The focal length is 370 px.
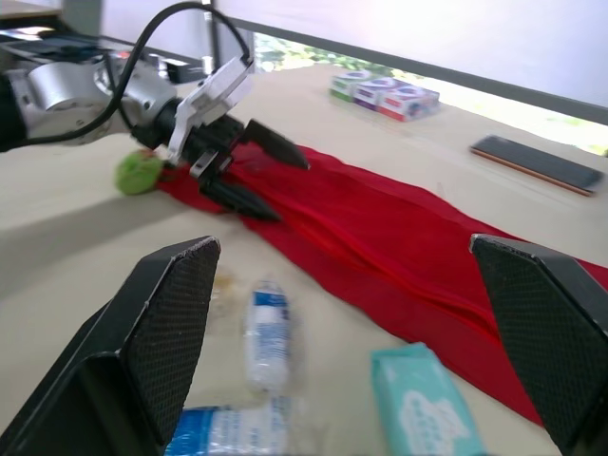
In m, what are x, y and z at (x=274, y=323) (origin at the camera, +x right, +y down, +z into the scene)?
(-0.023, 0.067, 0.257)

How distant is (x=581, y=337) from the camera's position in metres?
0.062

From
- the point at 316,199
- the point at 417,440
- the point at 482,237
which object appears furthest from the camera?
the point at 316,199

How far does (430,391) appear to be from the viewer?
0.669 ft

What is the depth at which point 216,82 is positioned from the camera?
30.1 centimetres

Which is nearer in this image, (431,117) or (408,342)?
(408,342)

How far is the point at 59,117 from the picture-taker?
0.302 metres

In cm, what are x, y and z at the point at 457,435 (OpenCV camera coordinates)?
(7.6, 10.5, 18.5)

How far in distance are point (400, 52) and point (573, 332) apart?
87.4 cm

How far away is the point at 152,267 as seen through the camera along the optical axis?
2.90 inches

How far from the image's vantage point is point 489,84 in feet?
2.362

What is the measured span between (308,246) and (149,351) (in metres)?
0.276

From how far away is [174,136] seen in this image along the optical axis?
1.069ft

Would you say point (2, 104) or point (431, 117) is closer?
point (2, 104)

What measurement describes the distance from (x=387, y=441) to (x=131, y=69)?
0.322 metres

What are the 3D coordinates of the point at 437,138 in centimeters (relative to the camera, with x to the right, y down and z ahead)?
(20.0, -13.6, 56.6)

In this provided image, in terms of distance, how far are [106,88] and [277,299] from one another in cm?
23.4

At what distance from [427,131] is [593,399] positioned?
57.4 cm

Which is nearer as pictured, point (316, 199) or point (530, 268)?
point (530, 268)

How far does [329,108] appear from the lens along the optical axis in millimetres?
646

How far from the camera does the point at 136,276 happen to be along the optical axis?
0.234 ft

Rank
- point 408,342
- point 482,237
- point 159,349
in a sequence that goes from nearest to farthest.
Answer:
point 159,349, point 482,237, point 408,342

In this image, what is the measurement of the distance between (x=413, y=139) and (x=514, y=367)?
0.514 metres
